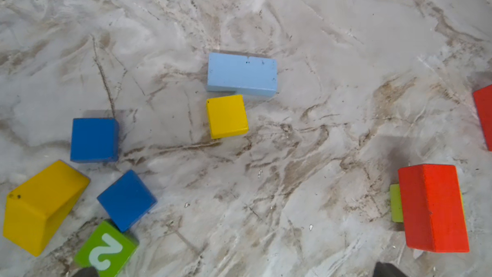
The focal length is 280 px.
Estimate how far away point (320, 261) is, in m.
0.23
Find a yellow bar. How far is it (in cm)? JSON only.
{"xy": [43, 207], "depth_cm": 17.9}
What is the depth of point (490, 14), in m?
0.33
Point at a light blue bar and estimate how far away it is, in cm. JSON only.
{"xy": [241, 74], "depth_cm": 23.9}
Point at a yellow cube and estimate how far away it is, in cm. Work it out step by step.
Pixel: (227, 117)
Edge pixels: (223, 96), (230, 136)
Size in the image = √((230 - 223)² + (136 - 96)²) = 41 px
Physical size ≈ 3.2 cm
Depth = focal length × physical size / size in the image = 280 × 3.2 / 41 = 21.9 cm
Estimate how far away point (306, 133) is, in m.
0.25
